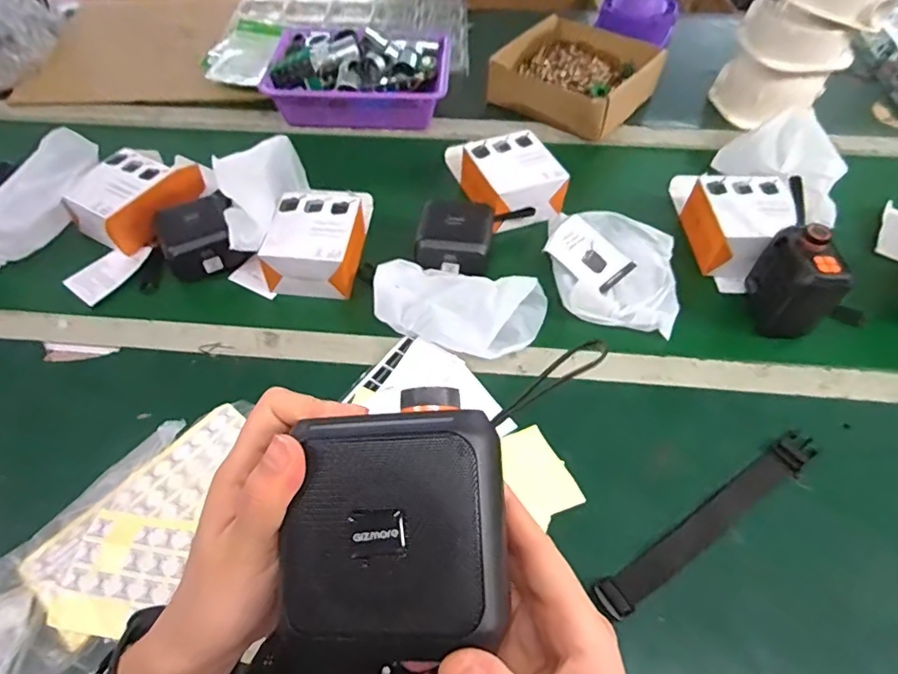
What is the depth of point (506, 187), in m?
0.690
